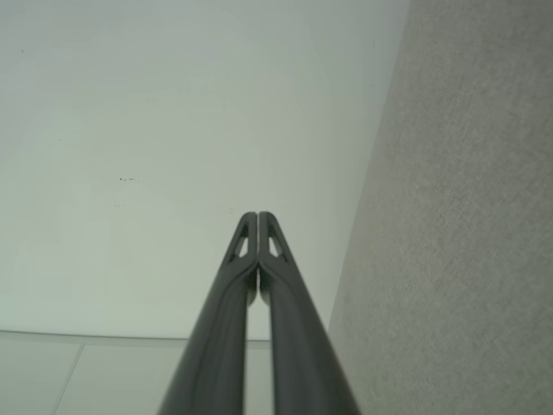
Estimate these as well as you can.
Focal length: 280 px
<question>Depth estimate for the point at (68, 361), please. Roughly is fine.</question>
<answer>0.85m.</answer>
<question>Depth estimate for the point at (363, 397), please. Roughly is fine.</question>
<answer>0.38m.</answer>
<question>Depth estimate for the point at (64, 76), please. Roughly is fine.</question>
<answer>0.51m.</answer>
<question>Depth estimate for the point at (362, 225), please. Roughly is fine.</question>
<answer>0.39m.</answer>
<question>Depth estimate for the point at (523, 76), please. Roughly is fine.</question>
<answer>0.15m.</answer>
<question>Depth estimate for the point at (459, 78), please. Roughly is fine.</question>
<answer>0.20m.</answer>
